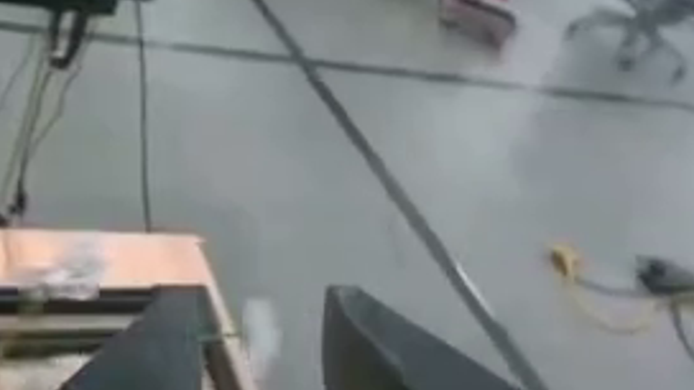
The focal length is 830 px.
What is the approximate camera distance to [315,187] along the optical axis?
9.039ft

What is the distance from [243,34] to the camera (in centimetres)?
347.8

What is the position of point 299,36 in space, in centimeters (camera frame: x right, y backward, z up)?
(-21.8, -364.9, 69.6)

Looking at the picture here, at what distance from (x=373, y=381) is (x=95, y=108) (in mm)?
2697

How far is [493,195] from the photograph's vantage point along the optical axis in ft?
10.316

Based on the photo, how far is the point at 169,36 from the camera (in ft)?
10.557

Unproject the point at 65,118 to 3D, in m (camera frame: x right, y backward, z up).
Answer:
(-0.894, -2.515, 0.244)

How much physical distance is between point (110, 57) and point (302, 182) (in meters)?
0.861

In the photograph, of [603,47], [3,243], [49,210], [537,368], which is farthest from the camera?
[603,47]

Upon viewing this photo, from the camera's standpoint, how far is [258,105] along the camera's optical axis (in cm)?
305.0

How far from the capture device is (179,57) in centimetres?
311.3

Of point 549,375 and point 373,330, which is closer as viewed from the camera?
point 373,330

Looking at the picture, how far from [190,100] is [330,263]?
0.847 meters

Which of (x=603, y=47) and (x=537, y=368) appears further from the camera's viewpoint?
(x=603, y=47)

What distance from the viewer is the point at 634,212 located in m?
3.430

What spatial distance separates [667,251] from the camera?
328.3 cm

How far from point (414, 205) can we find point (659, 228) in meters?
1.074

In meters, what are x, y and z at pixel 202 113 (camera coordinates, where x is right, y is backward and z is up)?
(-0.508, -2.857, 0.287)

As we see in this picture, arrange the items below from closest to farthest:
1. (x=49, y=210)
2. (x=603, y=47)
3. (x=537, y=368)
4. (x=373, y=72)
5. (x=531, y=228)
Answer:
(x=49, y=210), (x=537, y=368), (x=531, y=228), (x=373, y=72), (x=603, y=47)

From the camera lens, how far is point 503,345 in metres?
2.472

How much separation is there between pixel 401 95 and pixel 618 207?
93.0cm

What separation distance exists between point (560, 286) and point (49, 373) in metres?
2.307

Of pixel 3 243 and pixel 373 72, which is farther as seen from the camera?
pixel 373 72
